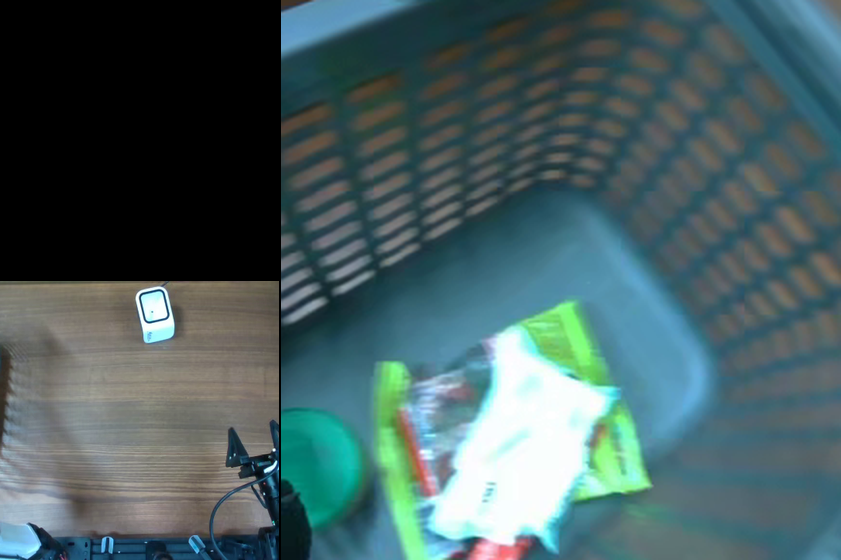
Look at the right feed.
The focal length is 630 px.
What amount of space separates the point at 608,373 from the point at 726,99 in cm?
22.9

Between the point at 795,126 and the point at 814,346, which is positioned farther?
the point at 814,346

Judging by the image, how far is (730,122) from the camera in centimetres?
37.3

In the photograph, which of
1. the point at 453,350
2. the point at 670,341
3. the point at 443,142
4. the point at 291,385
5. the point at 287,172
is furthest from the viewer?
the point at 670,341

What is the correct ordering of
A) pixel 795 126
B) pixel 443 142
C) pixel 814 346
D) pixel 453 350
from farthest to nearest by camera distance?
pixel 453 350 > pixel 814 346 > pixel 443 142 > pixel 795 126

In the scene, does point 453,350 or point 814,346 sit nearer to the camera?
point 814,346

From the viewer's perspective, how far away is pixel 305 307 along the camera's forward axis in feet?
1.384

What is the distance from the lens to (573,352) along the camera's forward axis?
1.498 feet

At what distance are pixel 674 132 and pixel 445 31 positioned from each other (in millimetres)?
179

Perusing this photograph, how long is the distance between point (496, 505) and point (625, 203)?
0.248 meters

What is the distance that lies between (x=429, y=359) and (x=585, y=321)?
12.4 cm

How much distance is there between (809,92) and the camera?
32.2 cm

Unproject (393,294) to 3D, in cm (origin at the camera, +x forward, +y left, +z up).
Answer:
(47.2, 12.1, -1.1)

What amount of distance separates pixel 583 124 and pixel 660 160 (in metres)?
0.060

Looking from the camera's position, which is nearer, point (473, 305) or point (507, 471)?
point (507, 471)

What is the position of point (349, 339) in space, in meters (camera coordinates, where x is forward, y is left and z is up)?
(0.457, 0.148, -0.042)

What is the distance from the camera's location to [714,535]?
11.61 inches

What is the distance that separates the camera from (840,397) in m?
0.337

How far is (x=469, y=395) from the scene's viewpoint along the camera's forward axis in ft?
1.375

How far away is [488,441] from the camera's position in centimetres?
38.1

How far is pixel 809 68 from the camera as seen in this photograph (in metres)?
0.315

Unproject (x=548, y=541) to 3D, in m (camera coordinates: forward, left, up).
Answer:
(0.385, 0.007, -0.161)

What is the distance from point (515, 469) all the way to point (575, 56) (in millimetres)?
249
